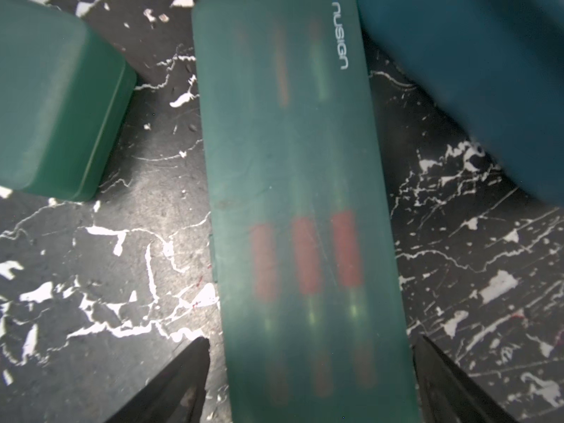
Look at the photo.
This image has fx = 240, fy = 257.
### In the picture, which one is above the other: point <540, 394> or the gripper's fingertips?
the gripper's fingertips

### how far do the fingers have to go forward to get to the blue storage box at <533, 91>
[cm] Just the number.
2

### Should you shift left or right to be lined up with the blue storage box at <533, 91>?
right

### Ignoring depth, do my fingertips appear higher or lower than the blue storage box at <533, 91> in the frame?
lower

